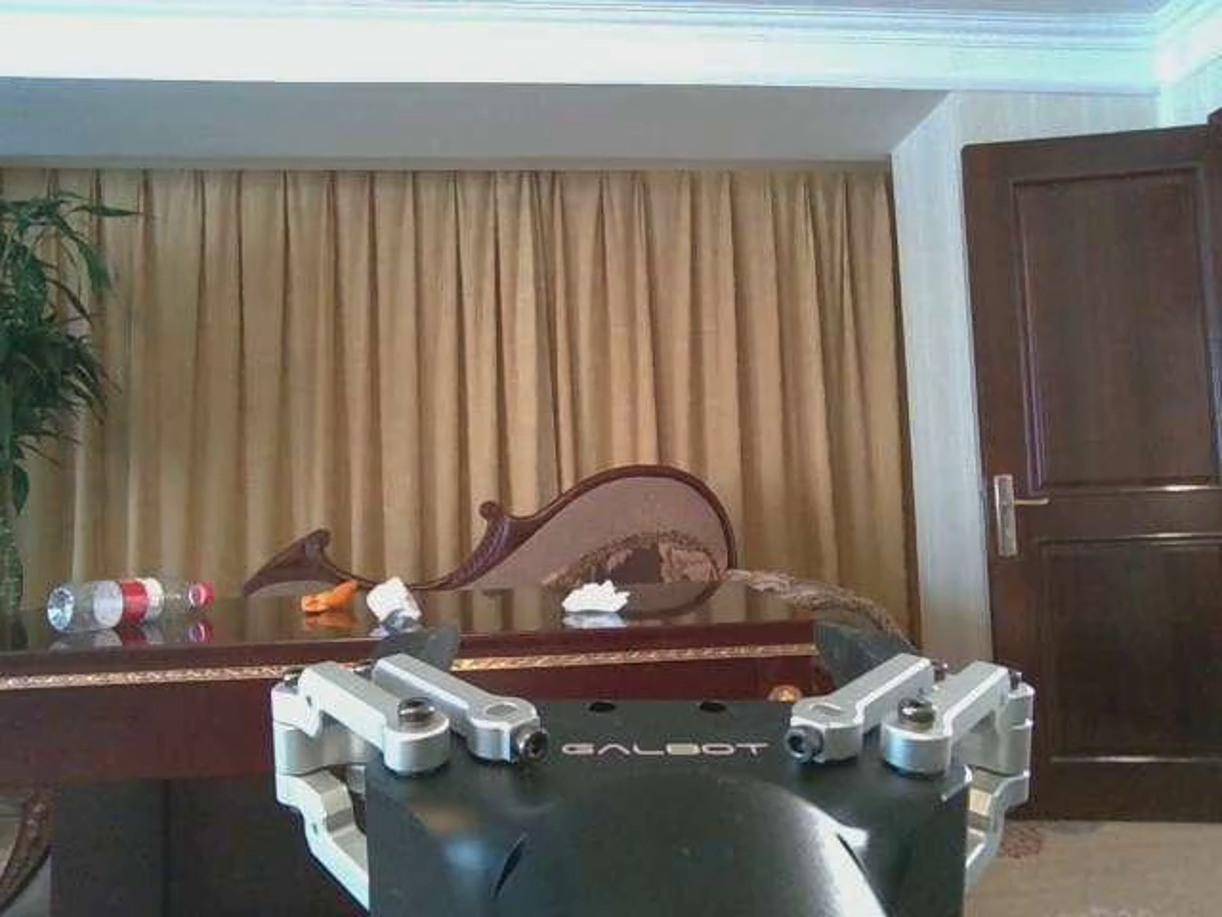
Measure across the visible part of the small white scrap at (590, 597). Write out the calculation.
True size ≈ 8.4 cm
Edge pixels: (566, 597), (629, 597)
Size in the image = 629 − 566 = 63 px
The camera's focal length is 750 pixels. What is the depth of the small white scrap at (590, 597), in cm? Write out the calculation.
Depth = focal length × true size ÷ size in the image = 750 × 8.4 ÷ 63 = 100.0 cm
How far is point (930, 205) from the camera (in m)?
2.550
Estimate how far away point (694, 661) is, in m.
0.885
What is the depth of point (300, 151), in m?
2.777
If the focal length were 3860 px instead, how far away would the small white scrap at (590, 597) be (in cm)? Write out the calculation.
Depth = focal length × true size ÷ size in the image = 3860 × 8.4 ÷ 63 = 514.7 cm
